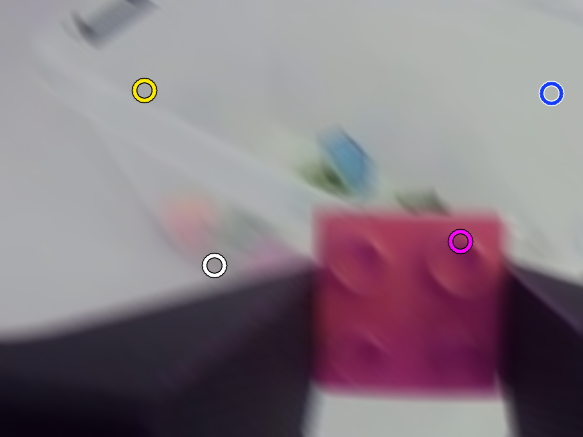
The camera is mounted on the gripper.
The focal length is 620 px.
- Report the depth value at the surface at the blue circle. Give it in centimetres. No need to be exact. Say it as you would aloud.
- Thirty-two centimetres
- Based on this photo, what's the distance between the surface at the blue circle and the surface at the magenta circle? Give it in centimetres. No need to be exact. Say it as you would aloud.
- Twenty-six centimetres
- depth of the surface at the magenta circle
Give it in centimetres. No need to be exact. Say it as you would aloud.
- Nine centimetres
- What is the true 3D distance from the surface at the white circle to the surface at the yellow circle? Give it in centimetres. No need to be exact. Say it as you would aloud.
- Twelve centimetres
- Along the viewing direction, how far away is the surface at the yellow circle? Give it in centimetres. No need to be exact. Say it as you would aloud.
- Thirty-six centimetres
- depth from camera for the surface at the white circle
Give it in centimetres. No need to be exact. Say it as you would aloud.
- Forty centimetres
